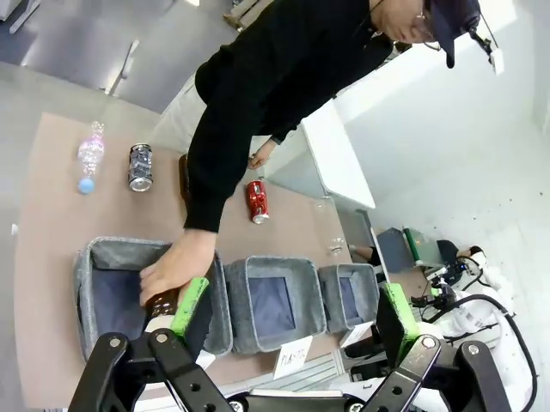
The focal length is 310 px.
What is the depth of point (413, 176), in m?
3.276
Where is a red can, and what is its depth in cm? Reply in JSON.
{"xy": [256, 196], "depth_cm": 94.3}
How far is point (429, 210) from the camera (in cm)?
328.6
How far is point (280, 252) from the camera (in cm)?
97.3
